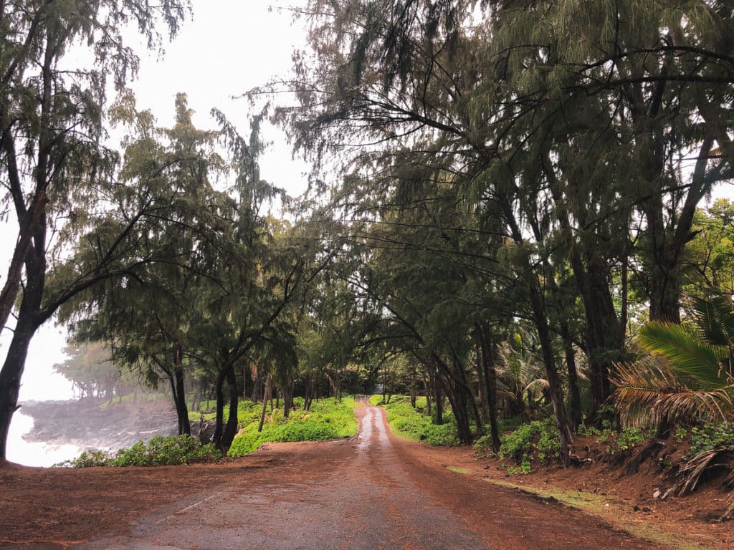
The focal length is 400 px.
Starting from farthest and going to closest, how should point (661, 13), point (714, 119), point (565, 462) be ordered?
point (565, 462)
point (714, 119)
point (661, 13)

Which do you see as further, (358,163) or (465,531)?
(358,163)

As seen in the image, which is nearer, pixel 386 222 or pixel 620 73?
pixel 620 73

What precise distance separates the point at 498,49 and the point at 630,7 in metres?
1.13

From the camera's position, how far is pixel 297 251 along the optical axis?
1068 centimetres

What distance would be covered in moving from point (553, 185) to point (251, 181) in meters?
7.81

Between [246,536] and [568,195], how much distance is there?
17.2 ft

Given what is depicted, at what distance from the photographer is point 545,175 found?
5.97 metres

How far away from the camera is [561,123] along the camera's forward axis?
4.35m

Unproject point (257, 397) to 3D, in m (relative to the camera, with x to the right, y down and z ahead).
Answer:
(-10.07, 11.26, 37.09)

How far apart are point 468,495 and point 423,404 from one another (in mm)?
37402

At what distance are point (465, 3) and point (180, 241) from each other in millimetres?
6383

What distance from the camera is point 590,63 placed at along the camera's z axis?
3.93 meters

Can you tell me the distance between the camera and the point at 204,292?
9508 millimetres

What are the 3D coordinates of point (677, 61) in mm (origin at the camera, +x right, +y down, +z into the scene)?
(3480, -2388, 4508)

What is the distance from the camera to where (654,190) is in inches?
193

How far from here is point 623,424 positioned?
6.39 metres

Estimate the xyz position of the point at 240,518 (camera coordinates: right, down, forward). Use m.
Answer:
(-1.27, 2.44, 4.03)

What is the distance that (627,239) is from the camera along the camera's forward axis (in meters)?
6.57

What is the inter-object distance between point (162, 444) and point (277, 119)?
849 cm

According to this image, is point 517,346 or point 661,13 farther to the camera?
point 517,346

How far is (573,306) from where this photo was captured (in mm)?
9375

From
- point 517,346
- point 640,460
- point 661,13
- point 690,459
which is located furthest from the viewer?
point 517,346
